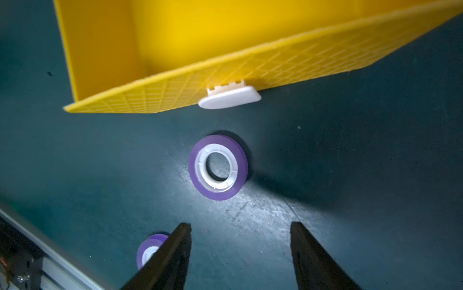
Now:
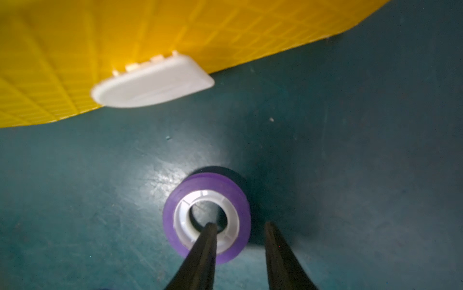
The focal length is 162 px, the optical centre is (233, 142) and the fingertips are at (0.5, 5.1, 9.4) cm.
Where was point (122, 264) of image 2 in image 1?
[179, 216]
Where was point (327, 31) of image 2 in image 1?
[345, 68]
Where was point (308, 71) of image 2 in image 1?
[331, 94]
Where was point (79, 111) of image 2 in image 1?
[172, 108]
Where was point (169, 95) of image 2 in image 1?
[233, 104]
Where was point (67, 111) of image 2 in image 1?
[167, 107]
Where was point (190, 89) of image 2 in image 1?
[246, 101]
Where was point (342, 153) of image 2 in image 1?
[355, 160]
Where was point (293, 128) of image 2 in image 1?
[315, 136]
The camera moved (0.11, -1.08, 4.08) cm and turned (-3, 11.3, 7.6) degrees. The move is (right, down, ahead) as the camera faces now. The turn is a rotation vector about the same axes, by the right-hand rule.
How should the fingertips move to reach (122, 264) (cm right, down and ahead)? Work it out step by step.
Same point in image 1: (179, 216)
Lens distortion: small
Corrected for the turn = (179, 216) rotated by (3, -11.3, -7.6) degrees = (153, 221)
Parallax in y = 221 - 264 = -43 px
Pixels from centre = 221 - 142 = 79 px
Depth = (focal length · move down - pixels from centre · move ahead) / parallax = (162 · (-1.08) - 79 · 4.08) / (-43) = (-174.96 - 322.32) / (-43) = -497.28 / (-43) = 11.6 cm
Right of the camera ≈ -8.0 cm
Down from the camera ≈ 8.1 cm
From the fingertips = (right, down, depth) - fingertips = (-8.0, 8.1, 11.6) - (0.5, 5.1, 9.4) = (-8.5, 3.0, 2.2) cm
Between the fingers? no
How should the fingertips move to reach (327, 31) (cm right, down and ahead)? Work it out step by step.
Same point in image 1: (345, 68)
Lens distortion: small
Corrected for the turn = (345, 68) rotated by (3, -11.3, -7.6) degrees = (295, 54)
Parallax in x = 295 - 327 = -32 px
Pixels from centre = 295 - 233 = 62 px
Depth = (focal length · move right - pixels from centre · move ahead) / parallax = (162 · 0.11 - 62 · 4.08) / (-32) = (17.82 - 252.96) / (-32) = -235.14 / (-32) = 7.3 cm
Right of the camera ≈ 4.2 cm
Down from the camera ≈ -4.7 cm
From the fingertips = (right, down, depth) - fingertips = (4.2, -4.7, 7.3) - (0.5, 5.1, 9.4) = (3.7, -9.8, -2.1) cm
Between the fingers? no
